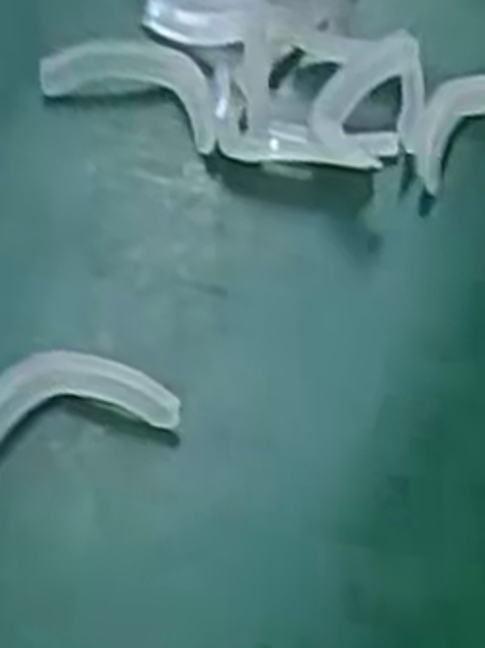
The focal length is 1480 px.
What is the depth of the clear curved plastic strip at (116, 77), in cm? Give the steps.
Endpoints: (40, 61), (215, 125)
Actual size ~ 4.4 cm
Apparent size = sqrt((215 - 40)**2 + (125 - 61)**2) = 186 px
Distance from the camera = focal length * actual size / apparent size = 1480 * 4.4 / 186 = 35.0 cm
